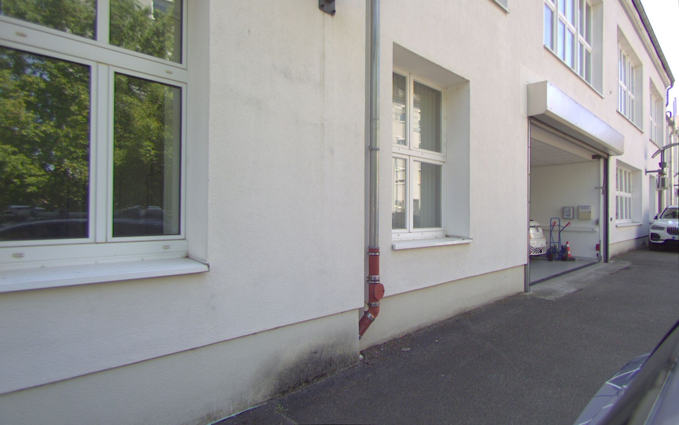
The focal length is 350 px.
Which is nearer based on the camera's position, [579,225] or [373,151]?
[373,151]

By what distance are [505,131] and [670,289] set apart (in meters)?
4.61

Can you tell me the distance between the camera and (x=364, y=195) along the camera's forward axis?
3.56m

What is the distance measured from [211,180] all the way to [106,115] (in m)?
0.84

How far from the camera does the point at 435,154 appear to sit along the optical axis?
17.3 feet

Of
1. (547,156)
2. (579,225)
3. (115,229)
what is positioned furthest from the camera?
(579,225)

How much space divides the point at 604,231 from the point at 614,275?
3.07 m

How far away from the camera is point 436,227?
5.31 m

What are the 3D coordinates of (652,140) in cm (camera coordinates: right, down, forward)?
(1408, -291, 1557)

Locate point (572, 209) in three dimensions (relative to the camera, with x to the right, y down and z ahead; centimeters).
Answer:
(763, 4, 1129)

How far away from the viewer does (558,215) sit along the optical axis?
38.4 ft

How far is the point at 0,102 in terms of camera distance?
2.11 metres

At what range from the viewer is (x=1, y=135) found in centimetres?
205

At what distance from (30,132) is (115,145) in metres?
4.83

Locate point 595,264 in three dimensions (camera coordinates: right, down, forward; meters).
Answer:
(7.42, 1.52, 10.00)

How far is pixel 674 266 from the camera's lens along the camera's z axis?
9437 millimetres

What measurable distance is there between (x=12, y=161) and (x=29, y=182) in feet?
40.8

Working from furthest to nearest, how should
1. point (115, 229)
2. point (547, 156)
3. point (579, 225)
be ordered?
point (579, 225)
point (547, 156)
point (115, 229)

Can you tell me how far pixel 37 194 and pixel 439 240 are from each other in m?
13.4

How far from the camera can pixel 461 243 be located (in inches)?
196

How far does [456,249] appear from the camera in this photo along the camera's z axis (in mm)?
4869

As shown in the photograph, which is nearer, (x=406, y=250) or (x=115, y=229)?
(x=115, y=229)

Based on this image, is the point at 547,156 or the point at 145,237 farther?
the point at 547,156
